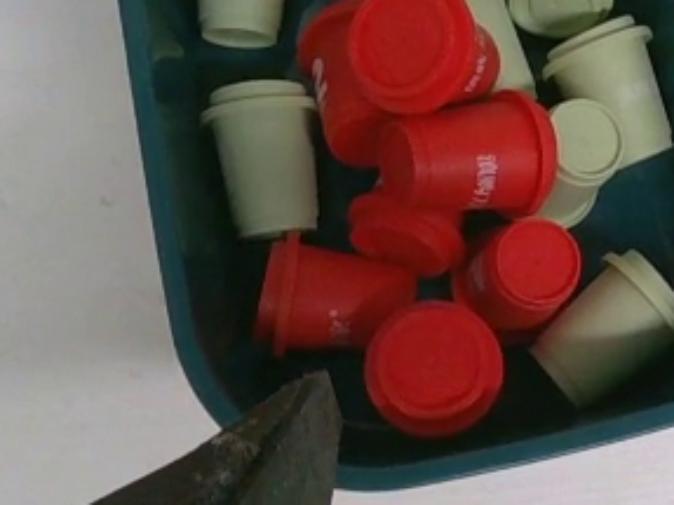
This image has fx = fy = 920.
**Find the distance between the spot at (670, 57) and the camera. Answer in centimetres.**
28

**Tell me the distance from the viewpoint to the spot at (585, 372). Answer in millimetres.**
257

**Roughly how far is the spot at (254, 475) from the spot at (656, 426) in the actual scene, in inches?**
5

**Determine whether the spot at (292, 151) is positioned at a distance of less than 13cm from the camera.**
no

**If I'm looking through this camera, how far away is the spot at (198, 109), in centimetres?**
29

